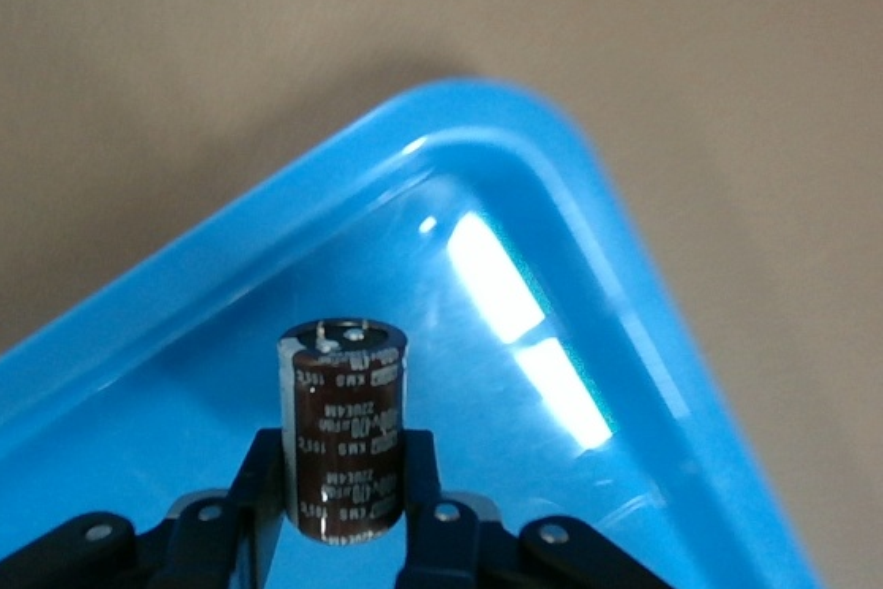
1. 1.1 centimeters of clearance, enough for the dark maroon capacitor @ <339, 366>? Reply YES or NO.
NO.
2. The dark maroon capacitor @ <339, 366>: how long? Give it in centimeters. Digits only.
5.1
